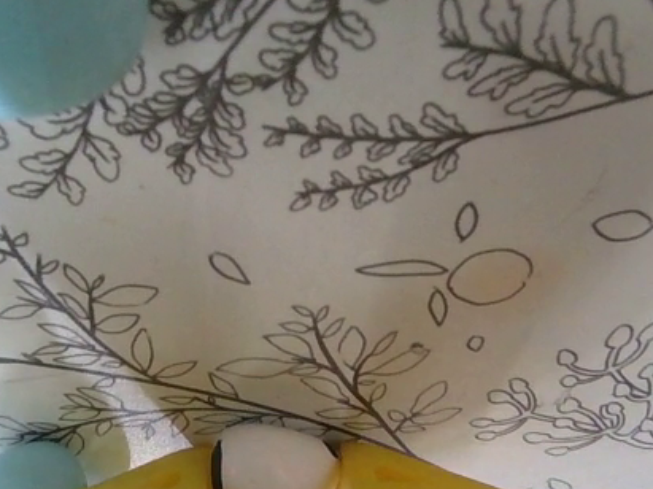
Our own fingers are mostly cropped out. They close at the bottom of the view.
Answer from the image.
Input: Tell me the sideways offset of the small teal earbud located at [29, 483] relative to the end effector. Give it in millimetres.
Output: left: 31
